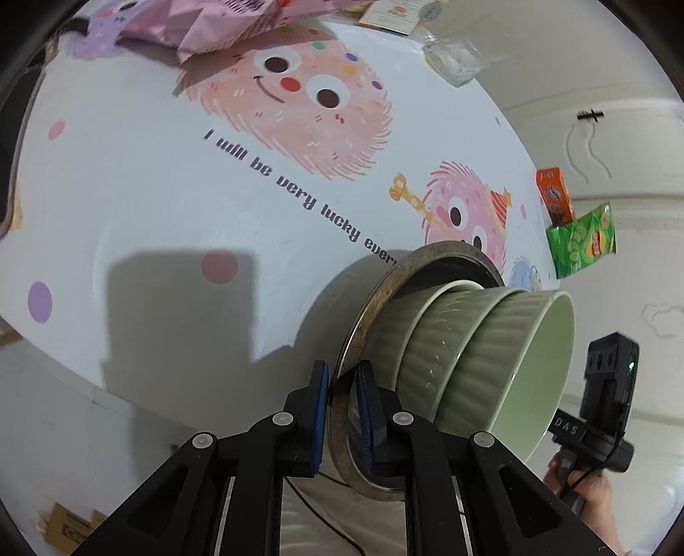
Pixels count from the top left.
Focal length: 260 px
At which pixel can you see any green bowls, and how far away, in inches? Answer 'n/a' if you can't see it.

479,355, 3.9 inches

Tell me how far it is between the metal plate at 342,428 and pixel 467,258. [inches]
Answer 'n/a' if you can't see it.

5.0 inches

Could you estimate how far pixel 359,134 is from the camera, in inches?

6.8 inches

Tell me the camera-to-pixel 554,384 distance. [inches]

5.1 inches

